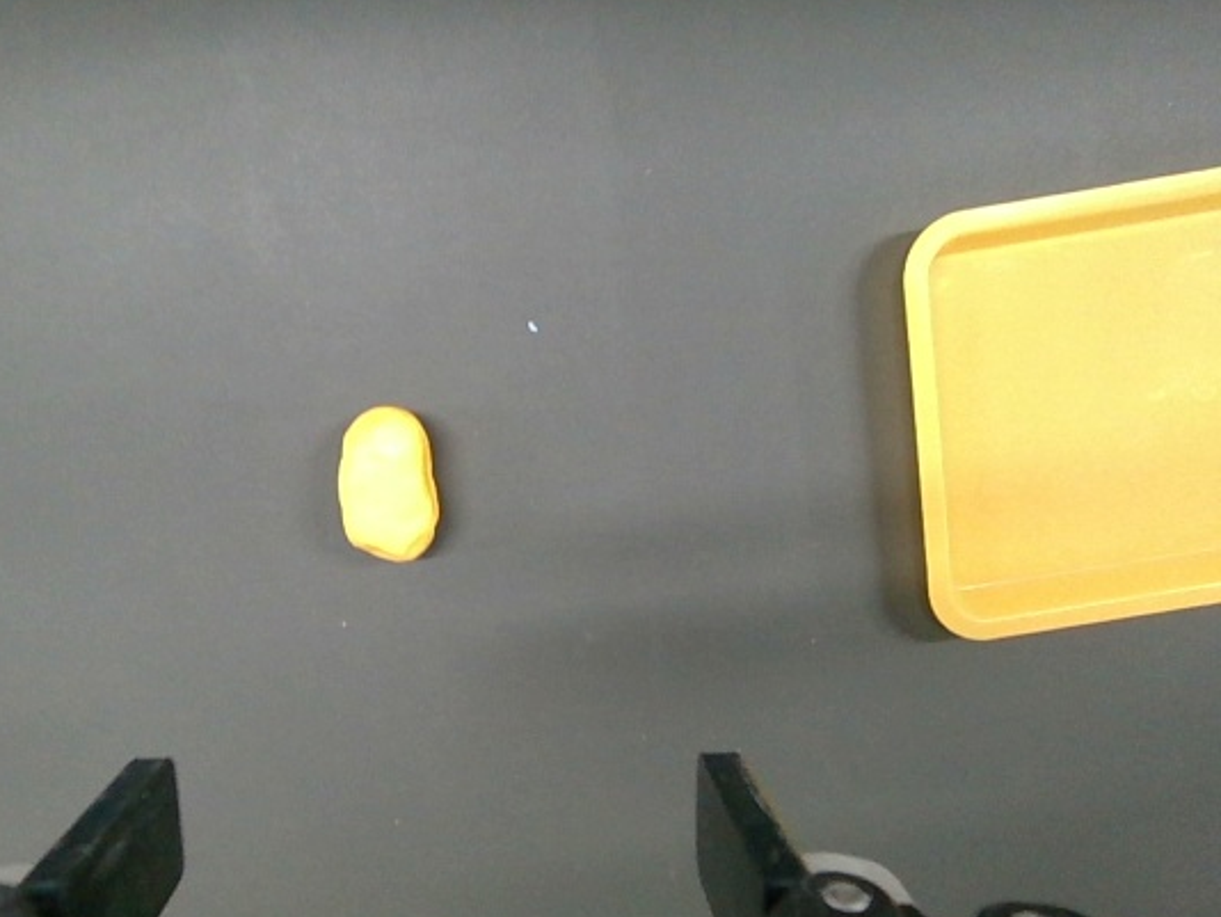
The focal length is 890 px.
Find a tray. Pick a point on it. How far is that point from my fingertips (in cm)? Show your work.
Where the fingertips would meet: pixel (440, 813), depth ≈ 16.4 cm
Tray: pixel (1066, 309), depth ≈ 53.9 cm
Ahead = object depth − fingertip depth = 53.9 − 16.4 = 37.5 cm
Right of the fingertips ≈ 36.0 cm
Down from the fingertips ≈ -16.6 cm
Total distance = √(ahead² + right² + down²) = √(37.5² + 36.0² + (-16.6)²) = 54.6 cm
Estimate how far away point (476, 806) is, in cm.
59.8
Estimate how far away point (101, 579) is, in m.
0.571
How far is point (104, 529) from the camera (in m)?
0.565
